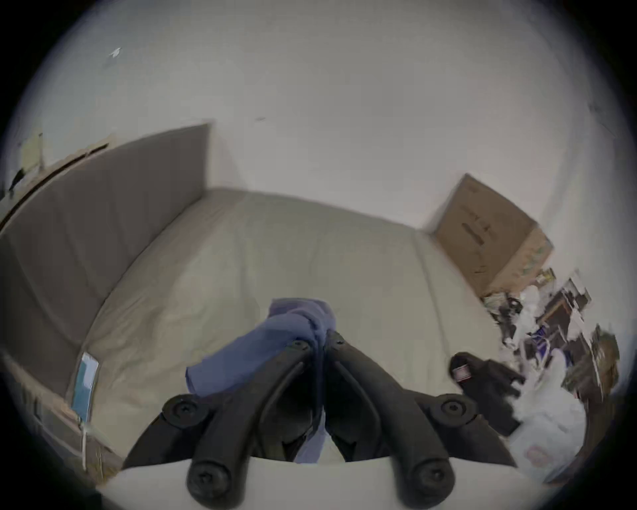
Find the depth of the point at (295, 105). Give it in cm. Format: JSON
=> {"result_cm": 71.2}
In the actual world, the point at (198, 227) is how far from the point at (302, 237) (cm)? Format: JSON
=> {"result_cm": 41.4}
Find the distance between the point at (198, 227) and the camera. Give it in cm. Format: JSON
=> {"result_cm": 63.0}
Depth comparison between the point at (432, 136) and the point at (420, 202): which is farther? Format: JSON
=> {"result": "point at (420, 202)"}
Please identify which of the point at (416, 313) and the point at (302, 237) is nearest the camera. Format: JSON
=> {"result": "point at (416, 313)"}
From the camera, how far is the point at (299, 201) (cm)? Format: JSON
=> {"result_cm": 100.3}
